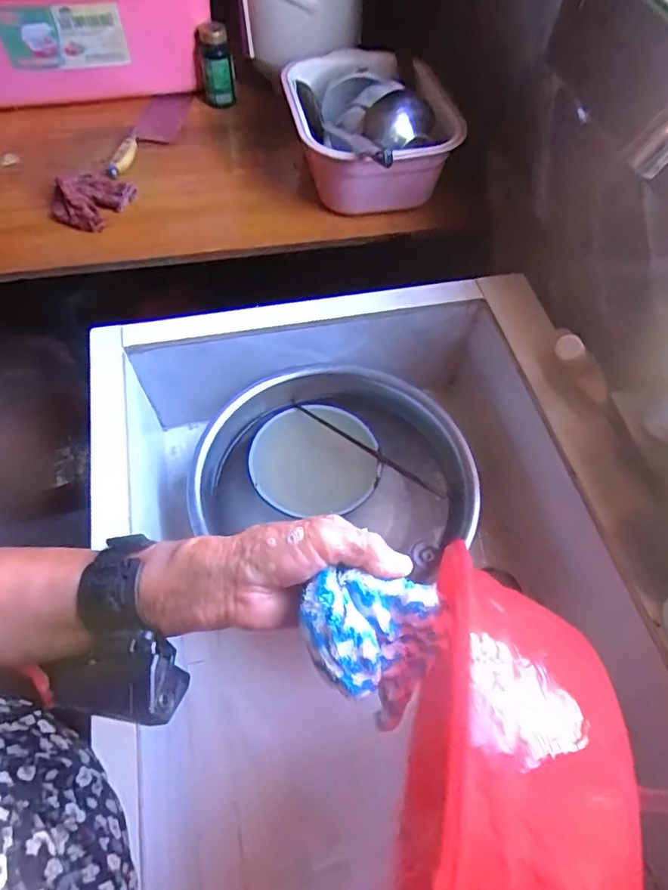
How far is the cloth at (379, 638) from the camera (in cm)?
31.6
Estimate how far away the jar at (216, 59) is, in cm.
87.7
